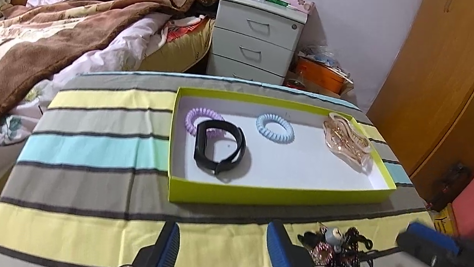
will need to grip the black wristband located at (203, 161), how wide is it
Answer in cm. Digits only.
5.4
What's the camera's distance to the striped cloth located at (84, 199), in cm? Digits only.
18.9
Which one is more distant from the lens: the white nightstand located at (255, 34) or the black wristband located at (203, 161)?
white nightstand
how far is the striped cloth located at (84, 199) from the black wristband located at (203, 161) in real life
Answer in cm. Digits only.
12.3
